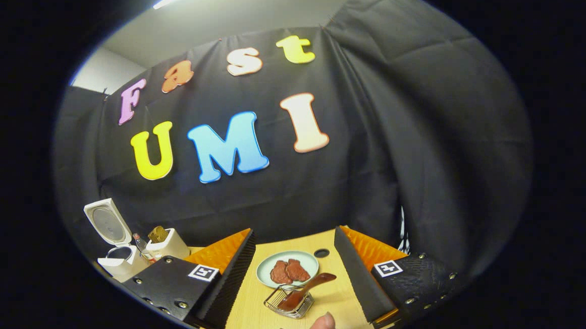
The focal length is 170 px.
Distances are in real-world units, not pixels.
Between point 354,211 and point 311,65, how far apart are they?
34.22 inches

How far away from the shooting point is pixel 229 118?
677 millimetres

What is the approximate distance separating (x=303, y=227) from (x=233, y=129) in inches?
24.07

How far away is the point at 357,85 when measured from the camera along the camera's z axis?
0.65 meters

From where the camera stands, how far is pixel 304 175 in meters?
0.71

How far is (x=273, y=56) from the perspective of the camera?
2.248 ft

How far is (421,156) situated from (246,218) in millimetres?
801

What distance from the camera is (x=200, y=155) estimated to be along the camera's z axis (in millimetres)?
667

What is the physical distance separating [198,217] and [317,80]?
978 mm

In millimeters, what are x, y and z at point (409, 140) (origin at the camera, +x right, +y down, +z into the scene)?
(442, -101, 494)

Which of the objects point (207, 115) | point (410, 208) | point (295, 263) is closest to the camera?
point (295, 263)

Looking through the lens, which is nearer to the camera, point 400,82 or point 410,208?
point 400,82

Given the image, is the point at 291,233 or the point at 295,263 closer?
the point at 295,263

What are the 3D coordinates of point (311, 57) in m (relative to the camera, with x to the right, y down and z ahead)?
(0.103, -0.661, 0.694)

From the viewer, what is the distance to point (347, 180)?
2.327ft

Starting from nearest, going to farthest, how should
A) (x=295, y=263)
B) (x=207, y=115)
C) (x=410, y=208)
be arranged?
(x=295, y=263)
(x=410, y=208)
(x=207, y=115)

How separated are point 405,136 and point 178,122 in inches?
40.04

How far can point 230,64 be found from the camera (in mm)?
666

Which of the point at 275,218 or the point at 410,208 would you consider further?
the point at 275,218

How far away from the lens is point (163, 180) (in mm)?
638

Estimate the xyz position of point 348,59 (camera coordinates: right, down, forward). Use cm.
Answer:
(29.1, -62.0, 64.1)

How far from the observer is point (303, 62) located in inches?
27.36

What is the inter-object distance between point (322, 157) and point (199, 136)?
0.58 metres
